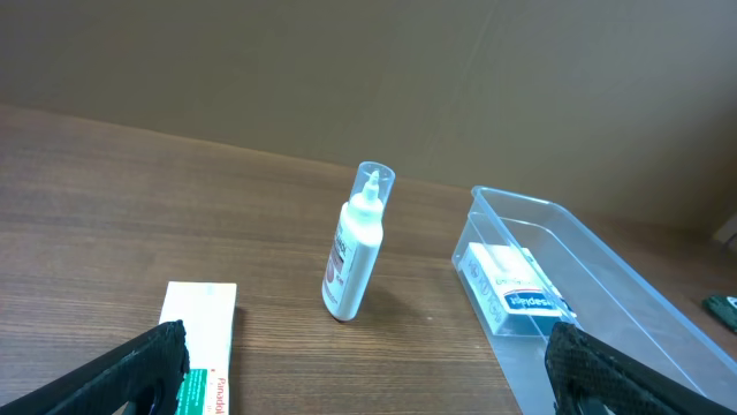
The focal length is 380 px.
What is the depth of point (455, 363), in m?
0.326
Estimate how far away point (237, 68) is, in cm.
51.6
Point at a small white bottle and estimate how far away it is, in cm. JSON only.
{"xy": [359, 234], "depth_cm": 28.8}
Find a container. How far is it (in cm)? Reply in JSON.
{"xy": [518, 224], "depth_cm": 46.4}
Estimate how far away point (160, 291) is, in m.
0.305
